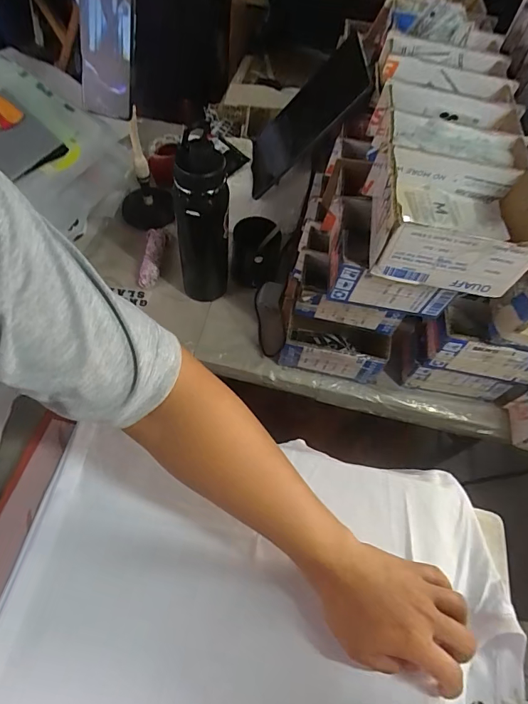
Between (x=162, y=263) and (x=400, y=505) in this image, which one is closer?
(x=400, y=505)

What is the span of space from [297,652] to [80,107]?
0.884 metres

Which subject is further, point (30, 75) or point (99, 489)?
point (30, 75)

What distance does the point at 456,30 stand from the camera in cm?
65.0

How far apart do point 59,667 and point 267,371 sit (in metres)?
0.445

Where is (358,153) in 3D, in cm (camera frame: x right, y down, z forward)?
(13.5, -28.5, 60.1)

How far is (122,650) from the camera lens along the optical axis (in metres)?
0.369

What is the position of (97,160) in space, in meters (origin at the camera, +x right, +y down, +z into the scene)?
(-0.313, -0.358, 0.760)

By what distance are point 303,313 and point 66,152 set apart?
1.612 feet

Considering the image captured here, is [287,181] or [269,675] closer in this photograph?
[269,675]

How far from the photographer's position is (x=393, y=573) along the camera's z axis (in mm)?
375

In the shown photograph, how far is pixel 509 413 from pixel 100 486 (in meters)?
0.611

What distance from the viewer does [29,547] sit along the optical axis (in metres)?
0.396

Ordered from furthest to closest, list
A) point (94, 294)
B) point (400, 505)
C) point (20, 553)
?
point (400, 505) > point (20, 553) > point (94, 294)

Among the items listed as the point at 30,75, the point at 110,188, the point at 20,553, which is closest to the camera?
the point at 20,553

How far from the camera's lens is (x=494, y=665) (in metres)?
0.405

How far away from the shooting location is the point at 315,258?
611 mm

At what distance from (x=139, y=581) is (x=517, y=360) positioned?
1.767 feet

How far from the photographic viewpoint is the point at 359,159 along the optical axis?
1.944ft

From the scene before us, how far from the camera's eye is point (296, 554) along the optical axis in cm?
35.3

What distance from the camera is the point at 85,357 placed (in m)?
0.265

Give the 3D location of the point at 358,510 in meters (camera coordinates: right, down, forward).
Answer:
(0.103, 0.173, 0.453)

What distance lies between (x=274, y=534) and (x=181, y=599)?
12.7 cm
